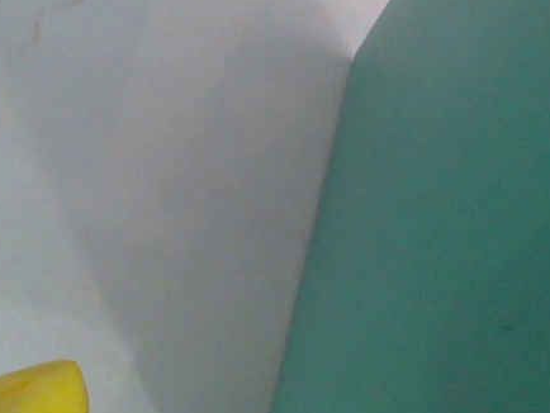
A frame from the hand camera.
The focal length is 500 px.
- the depth at point (207, 324)?
- 224 millimetres.
- Where along the depth axis is point (226, 233), counting from the camera?
- 249 millimetres.
- Tell me if point (221, 118) is beyond 500 millimetres from the camera.
- No.
- In this picture, how far from the camera is point (270, 345)?
- 233 millimetres.
- Would you say point (56, 53) or point (136, 275) is farther from the camera?
- Point (56, 53).
- What's the z-distance of point (331, 247) from the camera?
- 232 millimetres.
- Next, the distance between point (226, 233) and point (136, 275).
- 50 millimetres.
